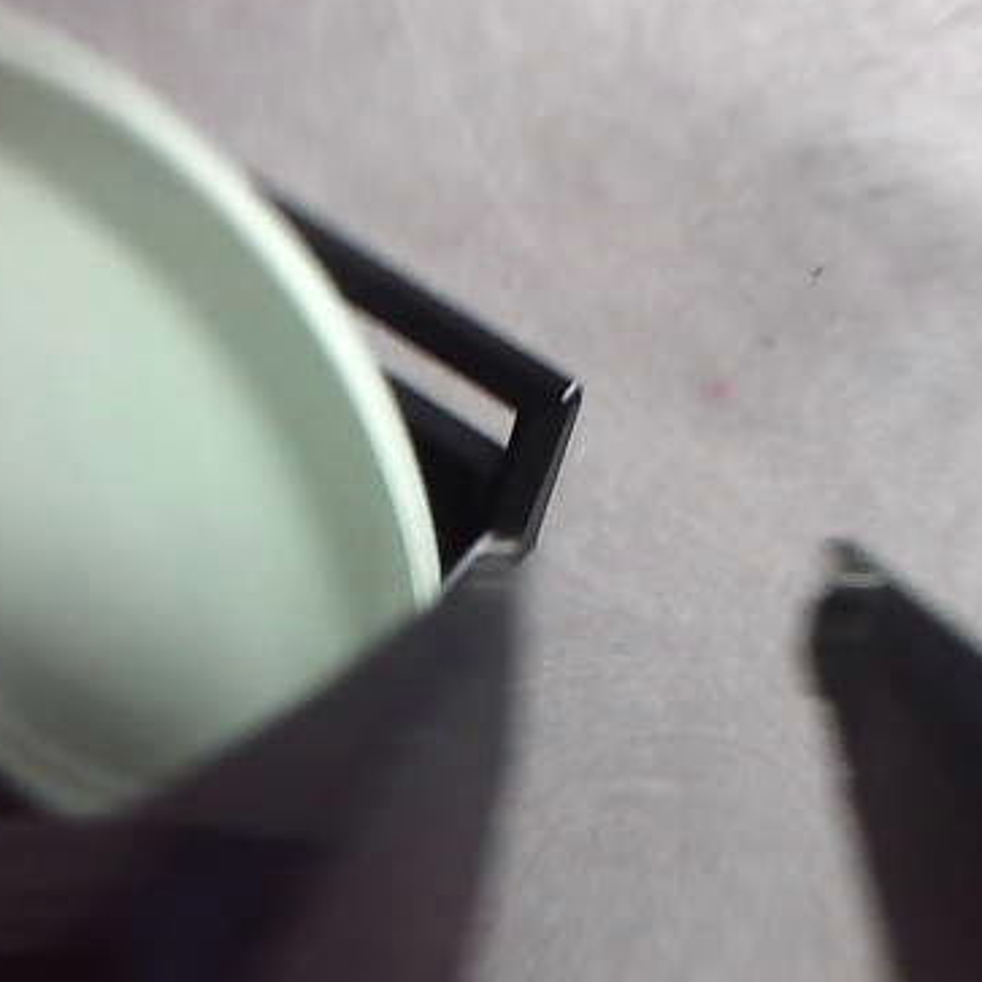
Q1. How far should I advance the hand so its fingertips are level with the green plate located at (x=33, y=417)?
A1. 13.6 cm

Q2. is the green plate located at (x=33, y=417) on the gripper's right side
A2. no

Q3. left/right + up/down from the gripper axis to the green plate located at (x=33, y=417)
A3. 14.2 cm to the left, 4.2 cm down

